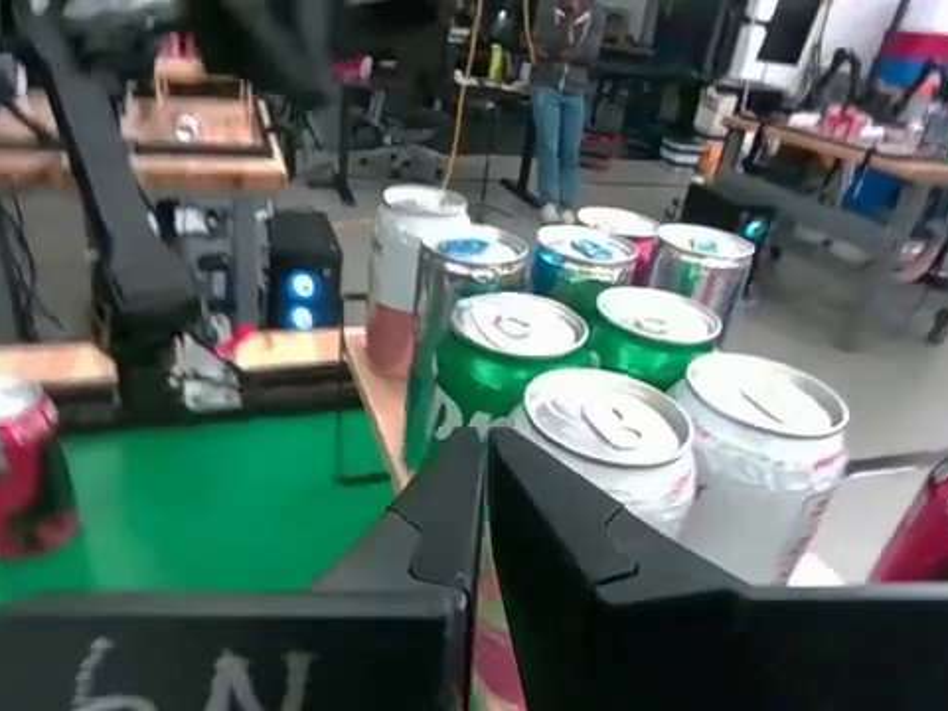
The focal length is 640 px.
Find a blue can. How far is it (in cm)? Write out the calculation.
Location: (585, 257)
Endpoints: (534, 258), (625, 284)
Apparent size = √((625 − 534)² + (284 − 258)²) = 95 px
True size ≈ 4.6 cm
Distance = focal length × true size ÷ apparent size = 640 × 4.6 ÷ 95 = 31.0 cm
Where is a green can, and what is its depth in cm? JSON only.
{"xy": [656, 328], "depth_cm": 27.1}
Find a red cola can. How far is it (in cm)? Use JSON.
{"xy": [0, 411], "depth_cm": 41.4}
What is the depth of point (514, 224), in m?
3.955
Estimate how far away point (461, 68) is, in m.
4.090
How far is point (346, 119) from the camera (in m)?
4.206
